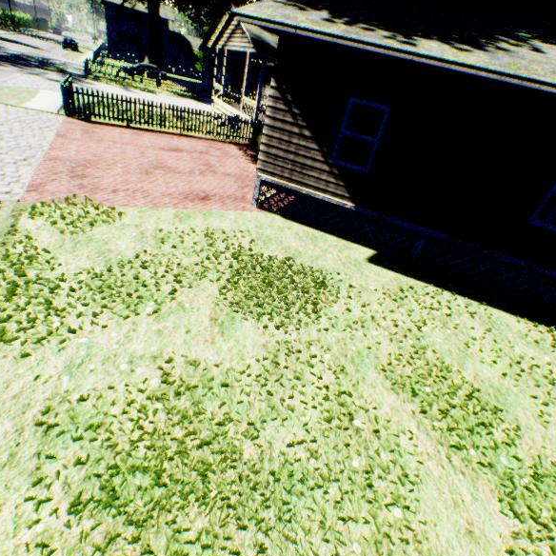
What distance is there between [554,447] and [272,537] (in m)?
4.31

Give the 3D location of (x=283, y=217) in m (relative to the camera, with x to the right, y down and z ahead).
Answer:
(0.17, -1.89, 9.46)

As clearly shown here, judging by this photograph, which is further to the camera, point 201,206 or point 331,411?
point 201,206

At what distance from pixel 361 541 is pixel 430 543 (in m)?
0.75

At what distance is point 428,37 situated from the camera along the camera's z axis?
20.7ft

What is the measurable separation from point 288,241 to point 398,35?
5006mm

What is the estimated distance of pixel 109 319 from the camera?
4.59 m

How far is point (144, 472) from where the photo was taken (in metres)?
3.03

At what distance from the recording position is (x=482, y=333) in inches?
253

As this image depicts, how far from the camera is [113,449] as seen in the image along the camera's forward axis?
3.19 metres

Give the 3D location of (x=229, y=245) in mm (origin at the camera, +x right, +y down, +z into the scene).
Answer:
(-1133, -783, 7229)

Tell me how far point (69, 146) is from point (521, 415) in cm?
1431

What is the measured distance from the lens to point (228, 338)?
4824mm

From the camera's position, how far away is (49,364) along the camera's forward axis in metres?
3.84

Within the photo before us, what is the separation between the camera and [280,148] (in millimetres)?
8479

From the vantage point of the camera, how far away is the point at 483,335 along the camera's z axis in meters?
6.37

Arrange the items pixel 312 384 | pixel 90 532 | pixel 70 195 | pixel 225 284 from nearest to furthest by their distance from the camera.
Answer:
pixel 90 532, pixel 312 384, pixel 225 284, pixel 70 195

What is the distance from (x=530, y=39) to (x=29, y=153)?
45.5 ft

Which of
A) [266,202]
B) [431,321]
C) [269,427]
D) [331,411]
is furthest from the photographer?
[266,202]

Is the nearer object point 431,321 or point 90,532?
point 90,532

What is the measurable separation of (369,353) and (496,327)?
12.0 feet

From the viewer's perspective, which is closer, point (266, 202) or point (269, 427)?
point (269, 427)

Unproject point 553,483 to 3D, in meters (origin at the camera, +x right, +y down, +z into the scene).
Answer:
(3.47, 2.58, 3.81)
